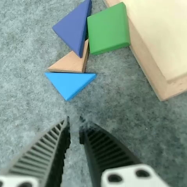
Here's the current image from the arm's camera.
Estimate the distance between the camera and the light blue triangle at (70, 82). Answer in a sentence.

The z-distance from the camera to the light blue triangle at (70, 82) is 15.6 centimeters.

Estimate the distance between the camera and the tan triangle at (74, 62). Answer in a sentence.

The z-distance from the camera to the tan triangle at (74, 62) is 16.0 centimeters.

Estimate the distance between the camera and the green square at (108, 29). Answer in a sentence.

The z-distance from the camera to the green square at (108, 29) is 15.2 centimeters.

